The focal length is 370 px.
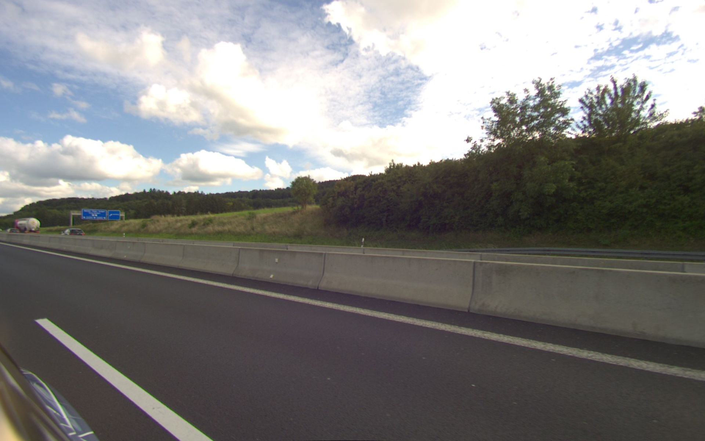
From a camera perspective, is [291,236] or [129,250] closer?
[129,250]

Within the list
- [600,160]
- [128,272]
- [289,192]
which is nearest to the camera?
[128,272]

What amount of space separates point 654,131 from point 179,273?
92.7ft

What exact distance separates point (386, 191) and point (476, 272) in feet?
87.8

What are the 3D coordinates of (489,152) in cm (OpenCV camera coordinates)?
(993, -454, 2553)

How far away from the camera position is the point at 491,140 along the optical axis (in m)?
26.7

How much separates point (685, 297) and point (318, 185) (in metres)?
40.7

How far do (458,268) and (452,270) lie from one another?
0.36ft

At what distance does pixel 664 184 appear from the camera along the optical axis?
1957cm

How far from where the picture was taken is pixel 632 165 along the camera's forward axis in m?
21.3

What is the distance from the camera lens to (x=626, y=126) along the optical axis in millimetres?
21871

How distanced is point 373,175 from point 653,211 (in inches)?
852

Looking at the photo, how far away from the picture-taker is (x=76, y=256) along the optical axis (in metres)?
19.1

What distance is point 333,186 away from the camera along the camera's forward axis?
131 feet

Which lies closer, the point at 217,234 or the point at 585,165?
the point at 585,165

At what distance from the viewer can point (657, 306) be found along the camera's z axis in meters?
4.56

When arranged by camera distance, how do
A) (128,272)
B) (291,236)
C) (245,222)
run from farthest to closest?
(245,222) > (291,236) > (128,272)

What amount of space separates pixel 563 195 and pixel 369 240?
48.9 ft

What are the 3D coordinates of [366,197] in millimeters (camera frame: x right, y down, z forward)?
(1755, -1887, 32748)

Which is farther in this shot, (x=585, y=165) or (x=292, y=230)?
(x=292, y=230)

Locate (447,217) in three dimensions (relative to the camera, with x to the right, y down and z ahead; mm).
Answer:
(7616, -138, 27792)

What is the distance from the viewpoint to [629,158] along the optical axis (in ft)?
70.7

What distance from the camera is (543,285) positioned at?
5414 millimetres
